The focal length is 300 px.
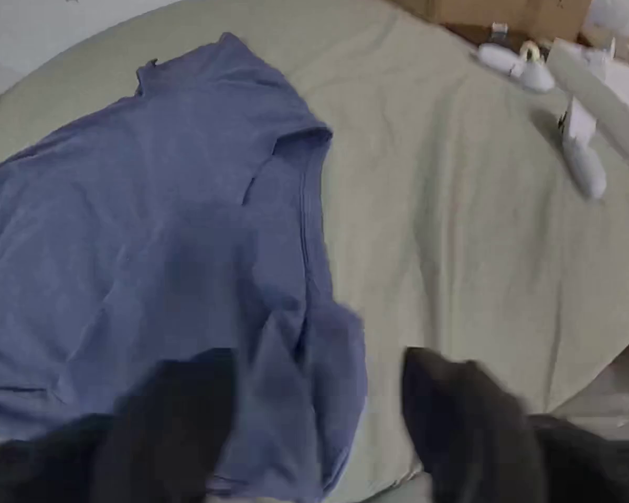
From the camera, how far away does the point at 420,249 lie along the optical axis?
0.217 meters

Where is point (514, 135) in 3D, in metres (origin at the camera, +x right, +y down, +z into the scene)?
(0.234, -0.131, 0.278)

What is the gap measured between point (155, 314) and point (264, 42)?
1.428ft

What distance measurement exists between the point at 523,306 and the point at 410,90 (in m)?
0.273

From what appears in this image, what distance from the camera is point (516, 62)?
0.328 metres

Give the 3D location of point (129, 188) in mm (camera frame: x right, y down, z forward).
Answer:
(-184, -60, 255)

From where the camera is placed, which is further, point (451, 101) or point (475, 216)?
point (451, 101)

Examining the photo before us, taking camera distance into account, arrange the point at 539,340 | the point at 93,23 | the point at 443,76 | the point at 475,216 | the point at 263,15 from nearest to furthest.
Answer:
the point at 539,340 → the point at 475,216 → the point at 443,76 → the point at 263,15 → the point at 93,23

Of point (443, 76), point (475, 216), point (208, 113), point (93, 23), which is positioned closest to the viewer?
point (475, 216)

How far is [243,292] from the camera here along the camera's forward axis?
200 millimetres

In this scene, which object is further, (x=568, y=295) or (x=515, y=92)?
(x=515, y=92)

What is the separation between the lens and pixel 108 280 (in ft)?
0.691

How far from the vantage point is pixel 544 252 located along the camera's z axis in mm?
209

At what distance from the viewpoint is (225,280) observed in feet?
0.672

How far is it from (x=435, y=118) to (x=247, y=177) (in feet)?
0.692

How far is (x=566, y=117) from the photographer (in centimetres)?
26.0

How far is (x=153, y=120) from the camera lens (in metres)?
0.298

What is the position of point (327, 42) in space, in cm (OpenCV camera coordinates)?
(2.0, -32.1, 38.5)

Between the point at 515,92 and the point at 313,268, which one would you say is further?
the point at 515,92

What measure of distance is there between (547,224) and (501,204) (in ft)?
0.172

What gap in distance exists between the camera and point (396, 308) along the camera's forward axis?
0.197 meters

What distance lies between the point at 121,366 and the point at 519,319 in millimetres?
286

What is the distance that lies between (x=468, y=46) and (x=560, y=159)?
0.919 ft
